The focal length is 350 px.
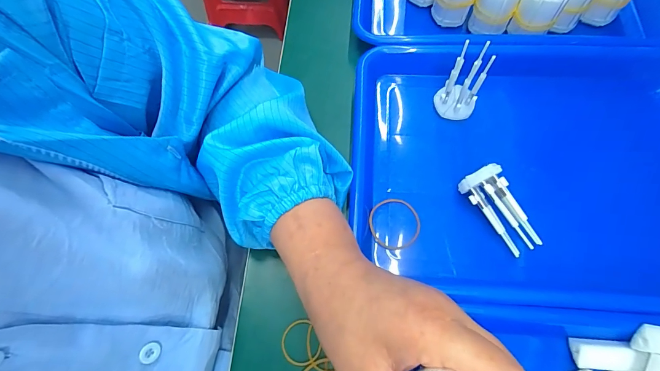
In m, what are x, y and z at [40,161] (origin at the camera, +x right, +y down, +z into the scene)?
(-0.138, -0.012, 0.165)

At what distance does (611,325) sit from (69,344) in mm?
345

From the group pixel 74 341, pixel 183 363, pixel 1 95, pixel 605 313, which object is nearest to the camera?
pixel 1 95

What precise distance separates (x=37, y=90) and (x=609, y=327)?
1.253 ft

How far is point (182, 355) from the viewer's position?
0.23m

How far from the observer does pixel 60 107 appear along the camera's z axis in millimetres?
179

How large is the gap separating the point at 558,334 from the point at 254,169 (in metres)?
0.27

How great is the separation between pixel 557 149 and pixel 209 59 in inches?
14.57

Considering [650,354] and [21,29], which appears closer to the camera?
[21,29]

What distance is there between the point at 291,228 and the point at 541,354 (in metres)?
0.21

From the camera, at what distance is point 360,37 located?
36.9 cm

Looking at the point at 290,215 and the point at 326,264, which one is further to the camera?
the point at 290,215

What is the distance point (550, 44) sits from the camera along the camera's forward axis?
1.139ft

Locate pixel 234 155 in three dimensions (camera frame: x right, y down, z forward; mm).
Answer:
(-68, -21, 248)

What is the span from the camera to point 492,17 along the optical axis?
1.169 feet

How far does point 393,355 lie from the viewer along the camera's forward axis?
178 mm

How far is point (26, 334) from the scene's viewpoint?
6.34 inches

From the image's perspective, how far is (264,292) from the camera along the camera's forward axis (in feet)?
1.03

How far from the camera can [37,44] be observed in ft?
0.54

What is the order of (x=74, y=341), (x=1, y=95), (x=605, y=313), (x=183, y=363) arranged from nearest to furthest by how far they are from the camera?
(x=1, y=95)
(x=74, y=341)
(x=183, y=363)
(x=605, y=313)

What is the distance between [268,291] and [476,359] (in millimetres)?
199

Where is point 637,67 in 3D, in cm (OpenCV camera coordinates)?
(30.5, -11.7, 34.5)

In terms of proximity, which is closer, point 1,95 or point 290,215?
point 1,95
